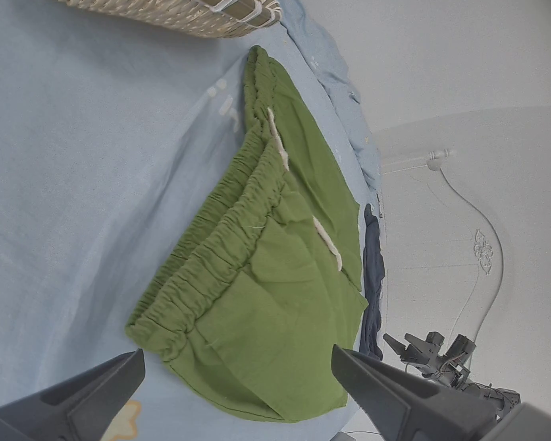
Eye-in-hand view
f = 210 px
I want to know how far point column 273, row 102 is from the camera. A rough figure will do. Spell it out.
two hundred twenty-five millimetres
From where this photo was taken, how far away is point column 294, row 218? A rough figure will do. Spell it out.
one hundred sixty-six millimetres
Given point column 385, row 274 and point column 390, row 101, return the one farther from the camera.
point column 390, row 101
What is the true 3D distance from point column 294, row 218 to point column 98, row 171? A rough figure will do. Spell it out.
one hundred thirty-seven millimetres
